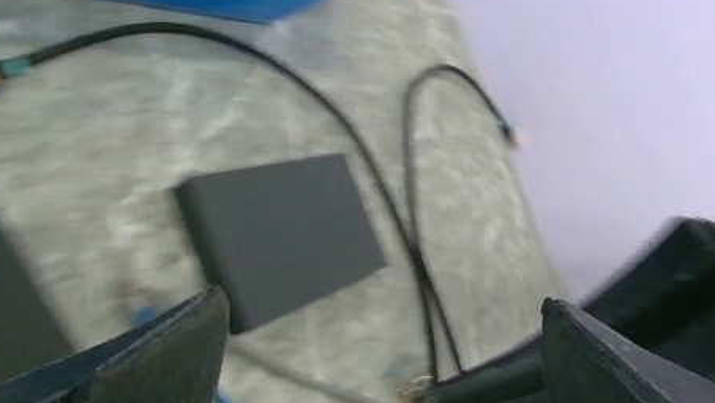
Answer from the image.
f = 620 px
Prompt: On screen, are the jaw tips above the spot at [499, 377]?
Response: yes

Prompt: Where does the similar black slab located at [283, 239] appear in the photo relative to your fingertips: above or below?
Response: above

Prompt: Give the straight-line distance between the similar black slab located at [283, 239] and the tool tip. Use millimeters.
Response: 278mm

